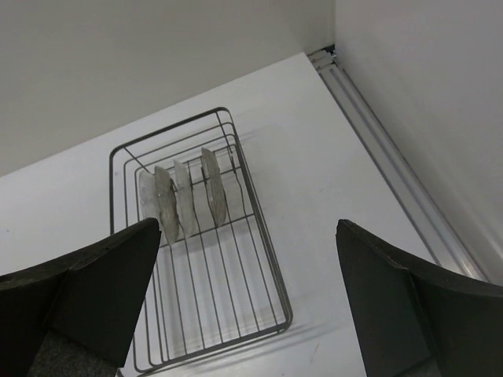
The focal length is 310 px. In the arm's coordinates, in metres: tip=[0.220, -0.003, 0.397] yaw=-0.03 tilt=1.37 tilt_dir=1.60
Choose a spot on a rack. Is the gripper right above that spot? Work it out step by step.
Rack: pixel (263, 254)
Going straight down, the gripper lands at: (317, 313)
Offset right in the image ≈ -0.085 m
Offset up in the image ≈ 0.096 m
Image right, in the arm's axes = (cos(yaw), sin(yaw)) = (cos(-0.03), sin(-0.03)) = (1.000, -0.030)
Image up, in the arm's axes = (-sin(yaw), cos(yaw)) = (0.030, 1.000)
Move = offset right · image right + offset up · image up = -0.085 · (1.000, -0.030) + 0.096 · (0.030, 1.000) = (-0.082, 0.099) m
New position = tip + move = (0.220, -0.003) + (-0.082, 0.099) = (0.138, 0.096) m
Distance to move = √((-0.082)² + 0.099²) = 0.129 m
Lined up (within 0.02 m)? 0.129 ≥ 0.02, so no
